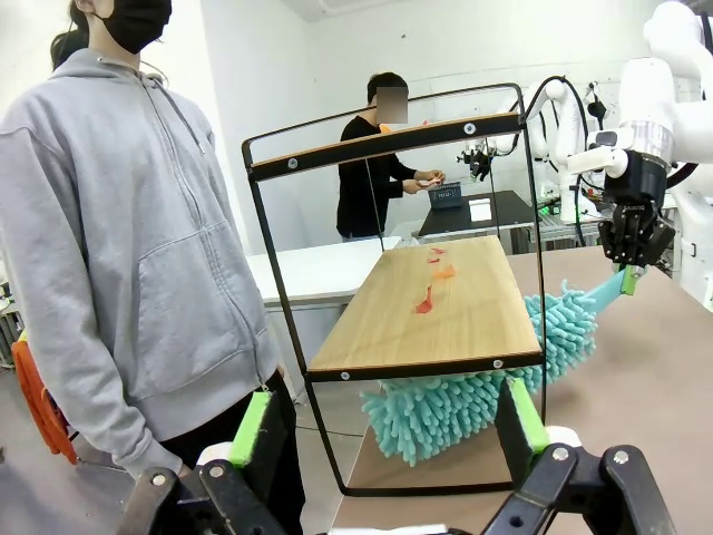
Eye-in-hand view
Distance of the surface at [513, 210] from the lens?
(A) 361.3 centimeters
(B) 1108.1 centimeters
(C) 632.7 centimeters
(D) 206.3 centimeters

(D)

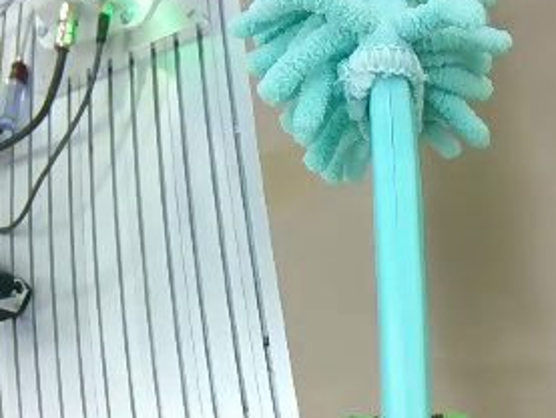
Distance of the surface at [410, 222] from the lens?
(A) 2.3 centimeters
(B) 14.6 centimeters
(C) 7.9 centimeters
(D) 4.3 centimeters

(B)

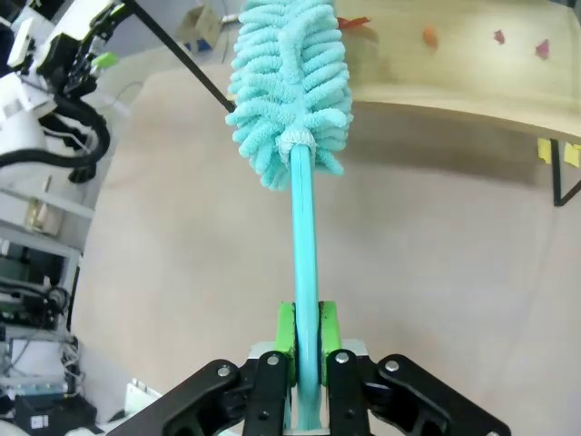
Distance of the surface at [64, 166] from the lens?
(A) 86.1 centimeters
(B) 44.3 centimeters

(B)

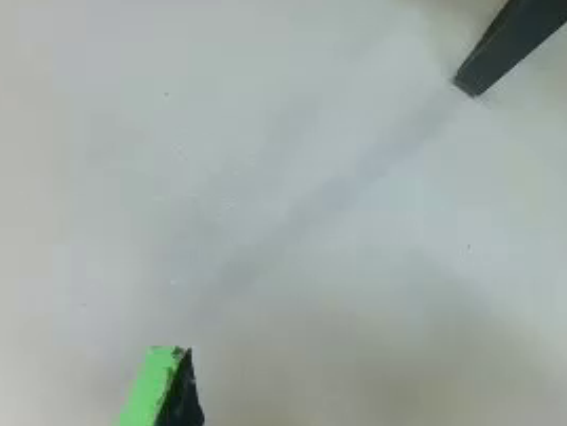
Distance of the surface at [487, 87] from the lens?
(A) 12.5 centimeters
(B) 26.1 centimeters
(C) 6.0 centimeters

(B)

